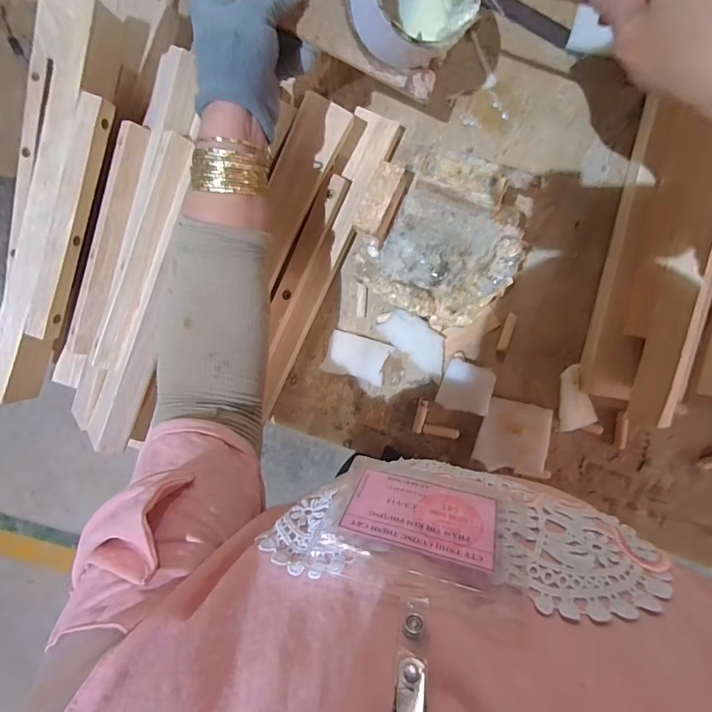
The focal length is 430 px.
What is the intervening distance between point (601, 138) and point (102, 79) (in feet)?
1.59

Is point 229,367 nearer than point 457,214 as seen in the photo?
Yes

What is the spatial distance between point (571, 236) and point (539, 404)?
0.18 metres

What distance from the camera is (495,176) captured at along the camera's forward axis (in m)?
0.31

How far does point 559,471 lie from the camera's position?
0.47m

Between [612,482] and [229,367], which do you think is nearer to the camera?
[229,367]

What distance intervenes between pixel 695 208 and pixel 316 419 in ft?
1.35

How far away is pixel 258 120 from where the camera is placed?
30.4 cm

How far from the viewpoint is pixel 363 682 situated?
17.2 cm

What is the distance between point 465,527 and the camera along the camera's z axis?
8.80 inches

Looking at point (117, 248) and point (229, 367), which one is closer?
point (229, 367)

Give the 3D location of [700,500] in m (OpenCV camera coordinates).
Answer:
(0.364, 0.153, 0.456)

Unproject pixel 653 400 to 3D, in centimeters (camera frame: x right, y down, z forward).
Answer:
(25.4, 3.8, 36.8)

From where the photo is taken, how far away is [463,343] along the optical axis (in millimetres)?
472

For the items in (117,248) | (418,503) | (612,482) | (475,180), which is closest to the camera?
(418,503)

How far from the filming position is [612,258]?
42.6cm

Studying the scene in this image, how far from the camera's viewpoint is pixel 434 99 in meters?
0.45

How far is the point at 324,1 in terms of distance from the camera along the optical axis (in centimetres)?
31.8

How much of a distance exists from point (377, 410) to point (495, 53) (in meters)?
0.39

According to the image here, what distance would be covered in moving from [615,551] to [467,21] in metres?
0.35

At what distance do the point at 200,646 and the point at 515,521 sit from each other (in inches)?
6.39

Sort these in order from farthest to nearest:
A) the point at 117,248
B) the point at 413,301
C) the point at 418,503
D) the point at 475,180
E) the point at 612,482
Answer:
the point at 612,482 → the point at 117,248 → the point at 413,301 → the point at 475,180 → the point at 418,503

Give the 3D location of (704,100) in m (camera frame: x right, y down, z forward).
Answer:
(0.163, -0.119, 0.202)
